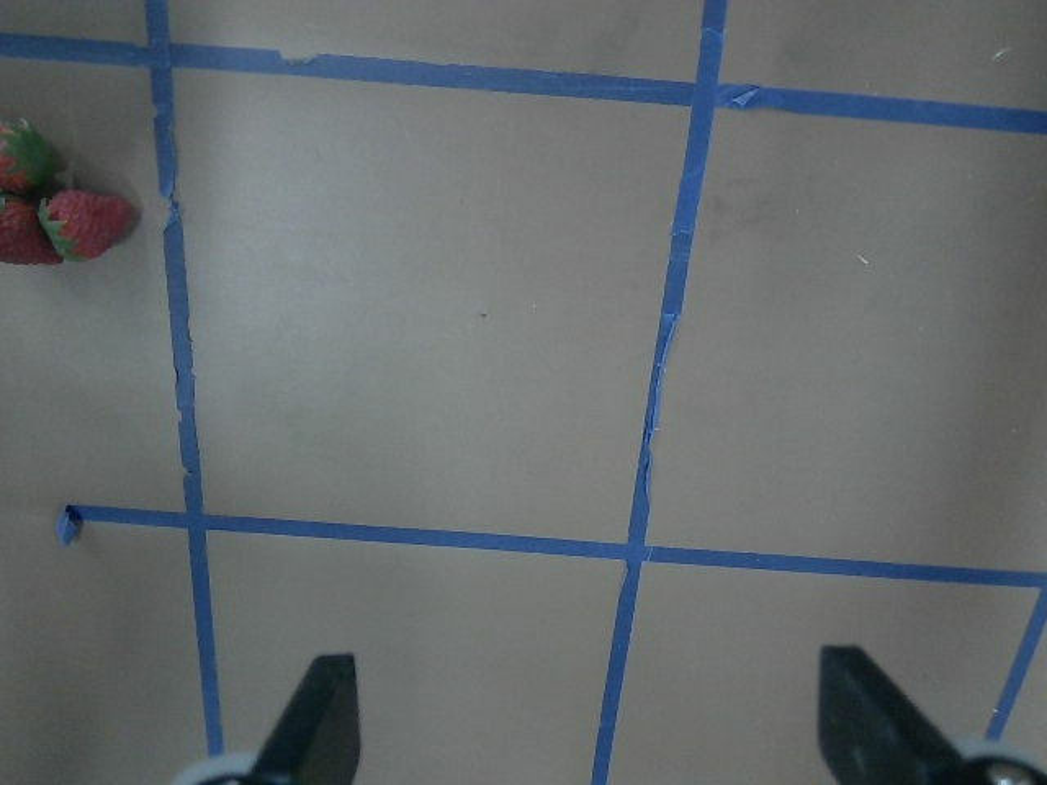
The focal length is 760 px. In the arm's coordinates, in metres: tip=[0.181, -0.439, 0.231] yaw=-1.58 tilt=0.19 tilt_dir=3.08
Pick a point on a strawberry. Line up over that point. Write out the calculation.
Strawberry: pixel (85, 221)
Where the gripper would land: (557, 374)
Offset right in the image ≈ -0.215 m
Offset up in the image ≈ 0.083 m
Image right, in the arm's axes = (cos(yaw), sin(yaw)) = (cos(-1.58), sin(-1.58)) = (-0.009, -1.000)
Image up, in the arm's axes = (-sin(yaw), cos(yaw)) = (1.000, -0.009)
Move = offset right × image right + offset up × image up = -0.215 × (-0.009, -1.000) + 0.083 × (1.000, -0.009) = (0.085, 0.214) m
Goal = tip + move = (0.181, -0.439) + (0.085, 0.214) = (0.266, -0.225) m
Length of the move = √(0.085² + 0.214²) = 0.230 m
Already lined up (within 0.02 m)? 0.230 ≥ 0.02, so no
